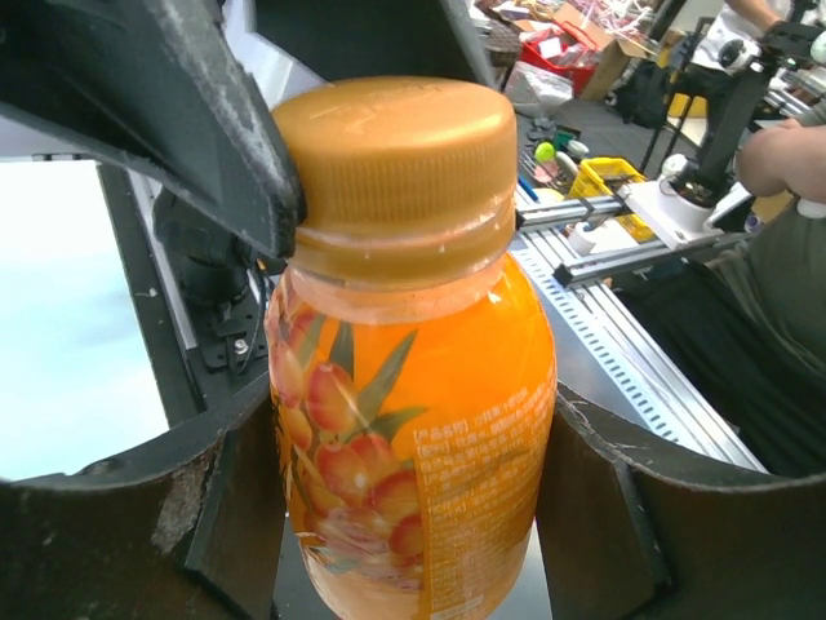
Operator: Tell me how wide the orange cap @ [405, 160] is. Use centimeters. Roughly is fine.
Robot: about 3 centimeters
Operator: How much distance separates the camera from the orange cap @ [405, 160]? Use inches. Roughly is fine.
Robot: about 3 inches
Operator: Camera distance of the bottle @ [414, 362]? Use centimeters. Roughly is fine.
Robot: about 8 centimeters
